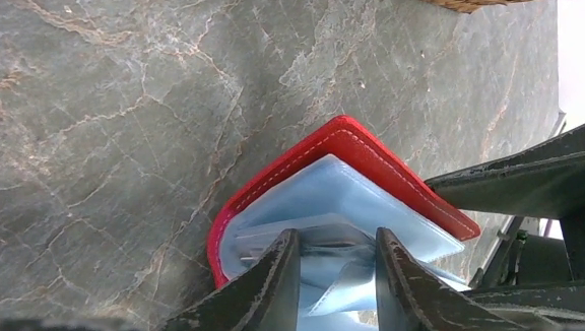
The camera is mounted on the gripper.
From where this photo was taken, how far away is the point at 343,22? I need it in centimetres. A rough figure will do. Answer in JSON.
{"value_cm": 22}

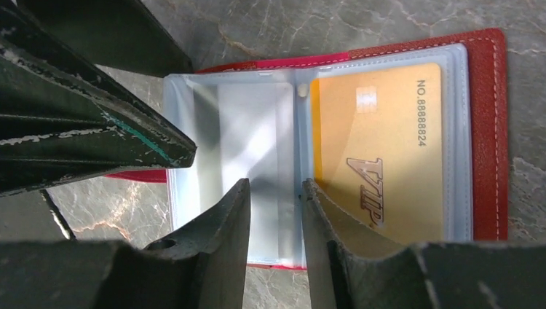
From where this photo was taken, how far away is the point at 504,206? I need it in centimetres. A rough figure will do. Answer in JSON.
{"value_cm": 12}

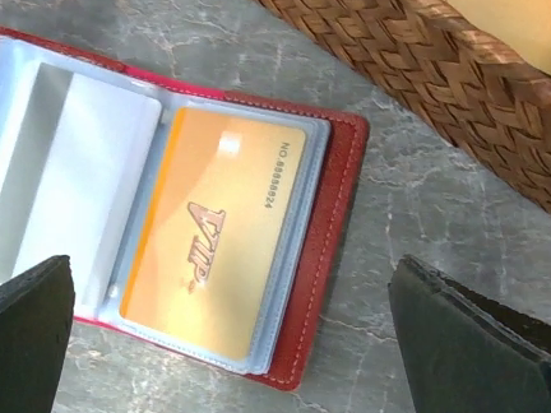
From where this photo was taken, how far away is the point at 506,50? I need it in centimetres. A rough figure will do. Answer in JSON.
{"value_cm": 13}

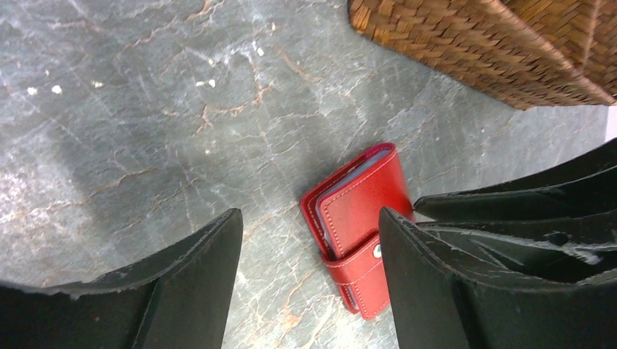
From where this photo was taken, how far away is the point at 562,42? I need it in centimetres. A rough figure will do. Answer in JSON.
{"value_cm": 22}

